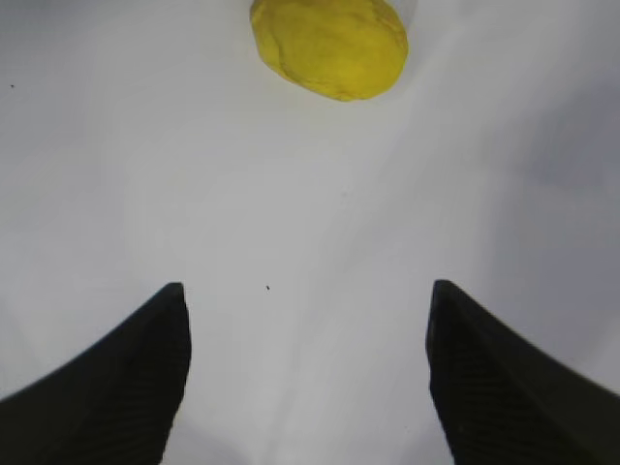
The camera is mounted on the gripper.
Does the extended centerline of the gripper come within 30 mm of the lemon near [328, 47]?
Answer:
No
